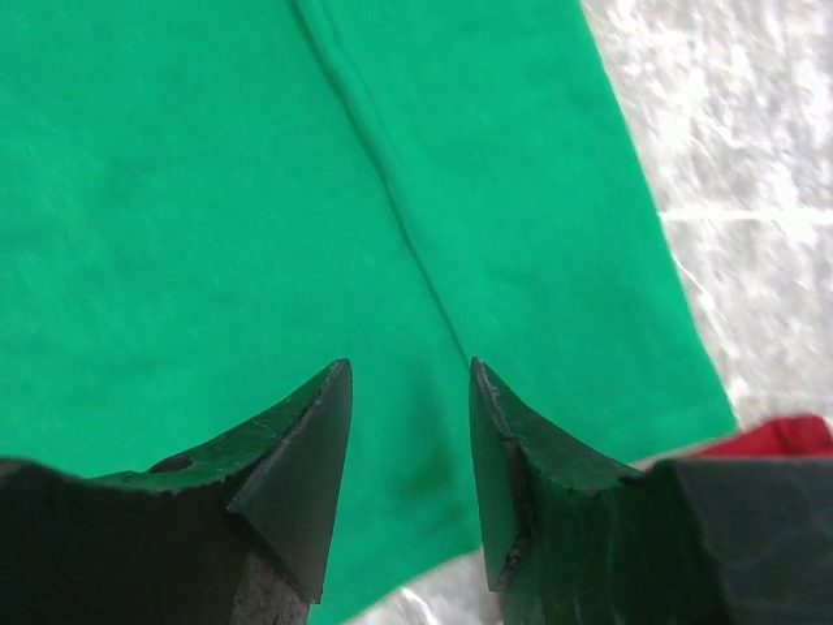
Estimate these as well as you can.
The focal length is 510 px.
Seen from the wrist camera, the green cloth at <255, 192> is offset from the fingertips by 6.1 centimeters to the left.
The gripper's remaining advance to be level with the green cloth at <255, 192> is 7.8 centimeters.
